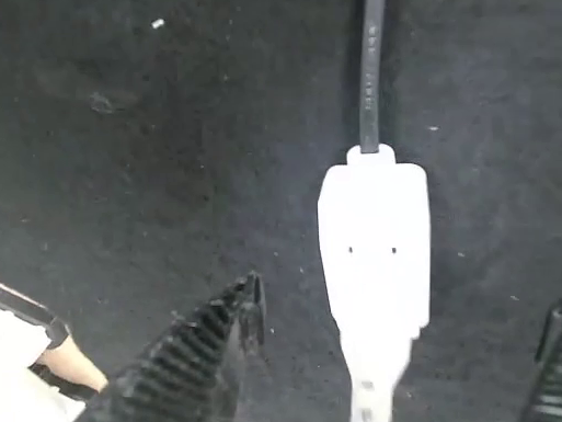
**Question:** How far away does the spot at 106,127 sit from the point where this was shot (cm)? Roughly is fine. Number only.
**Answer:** 16

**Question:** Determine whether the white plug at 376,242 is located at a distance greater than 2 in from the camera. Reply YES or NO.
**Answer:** YES

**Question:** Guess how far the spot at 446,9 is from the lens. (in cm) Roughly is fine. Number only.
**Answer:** 12

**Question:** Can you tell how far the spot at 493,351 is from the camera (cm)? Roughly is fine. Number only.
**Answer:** 17

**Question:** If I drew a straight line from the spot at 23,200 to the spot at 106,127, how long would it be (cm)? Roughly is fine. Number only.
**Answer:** 5

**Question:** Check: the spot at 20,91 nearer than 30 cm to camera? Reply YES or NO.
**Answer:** YES

